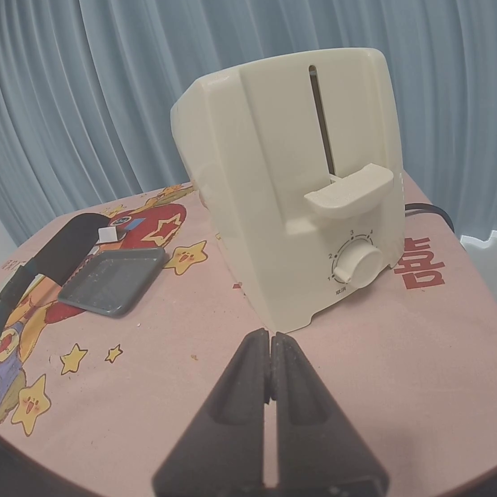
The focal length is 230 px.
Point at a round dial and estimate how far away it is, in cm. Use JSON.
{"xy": [360, 264], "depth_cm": 13.2}
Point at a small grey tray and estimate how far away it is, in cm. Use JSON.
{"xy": [112, 280], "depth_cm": 25.4}
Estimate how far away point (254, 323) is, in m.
0.169
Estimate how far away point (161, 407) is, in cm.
12.0
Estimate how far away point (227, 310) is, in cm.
18.7
